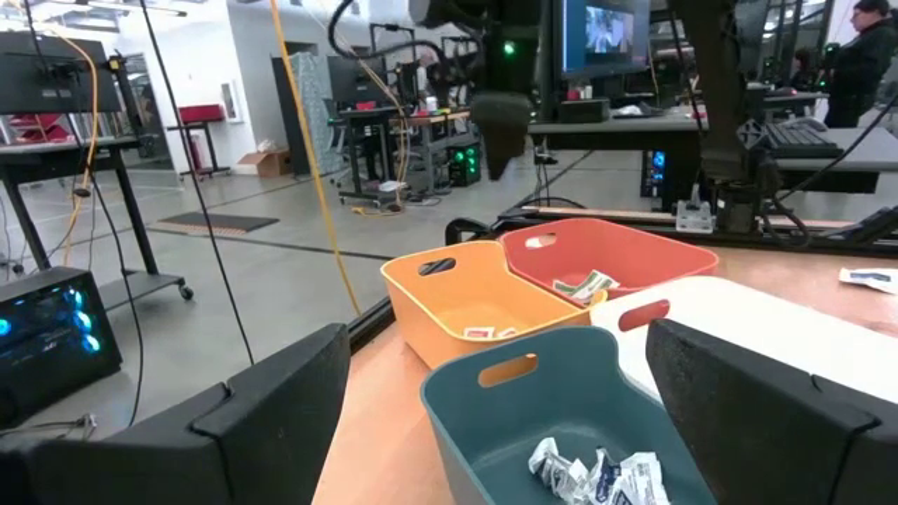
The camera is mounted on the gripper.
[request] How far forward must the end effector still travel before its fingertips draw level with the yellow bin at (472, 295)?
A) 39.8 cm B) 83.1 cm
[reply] A
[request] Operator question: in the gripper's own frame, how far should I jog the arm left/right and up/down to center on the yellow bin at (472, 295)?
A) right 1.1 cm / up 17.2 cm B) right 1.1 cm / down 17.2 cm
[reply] B
